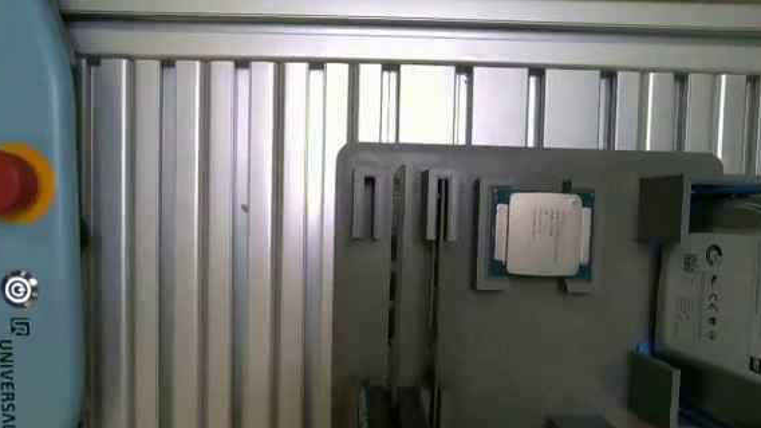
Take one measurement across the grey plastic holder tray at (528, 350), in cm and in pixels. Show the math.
True size ≈ 16.9 cm
Opposite edges: (336, 299), (649, 319)
Size in pixels = √((649 − 336)² + (319 − 299)²) = 314 px
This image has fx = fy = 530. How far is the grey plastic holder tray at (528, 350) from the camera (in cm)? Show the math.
Depth = focal length × true size ÷ size in pixels = 530 × 16.9 ÷ 314 = 28.5 cm
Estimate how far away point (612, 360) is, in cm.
28.3
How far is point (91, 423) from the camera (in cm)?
29.1
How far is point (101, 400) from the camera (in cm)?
28.9
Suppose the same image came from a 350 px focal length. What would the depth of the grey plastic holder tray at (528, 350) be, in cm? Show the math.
Depth = focal length × true size ÷ size in pixels = 350 × 16.9 ÷ 314 = 18.8 cm
